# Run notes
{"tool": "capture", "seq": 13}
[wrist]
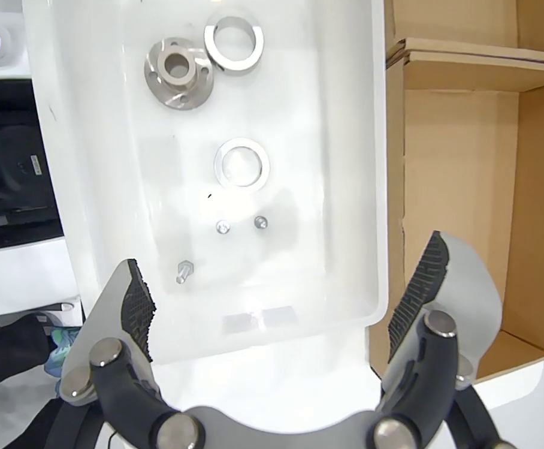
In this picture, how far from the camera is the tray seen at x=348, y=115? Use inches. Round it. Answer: 11 inches
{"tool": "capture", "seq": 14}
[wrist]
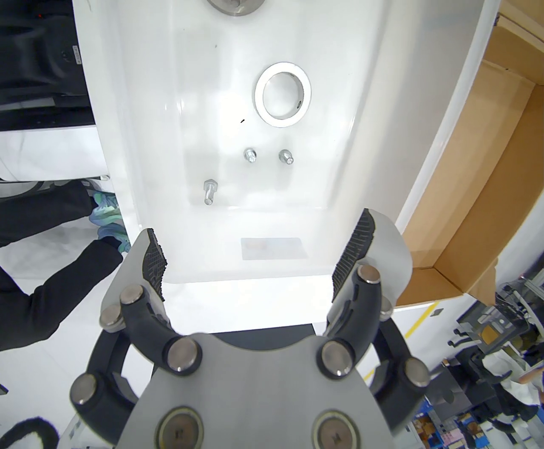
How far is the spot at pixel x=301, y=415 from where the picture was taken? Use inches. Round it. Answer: 2 inches
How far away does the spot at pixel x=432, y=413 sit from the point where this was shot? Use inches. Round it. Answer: 117 inches
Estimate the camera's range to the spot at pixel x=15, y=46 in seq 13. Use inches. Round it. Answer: 20 inches
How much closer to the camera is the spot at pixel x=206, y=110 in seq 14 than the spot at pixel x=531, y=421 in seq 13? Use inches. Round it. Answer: 50 inches
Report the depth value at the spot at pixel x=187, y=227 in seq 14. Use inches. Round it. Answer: 10 inches
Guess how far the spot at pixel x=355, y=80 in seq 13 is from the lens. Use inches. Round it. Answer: 11 inches
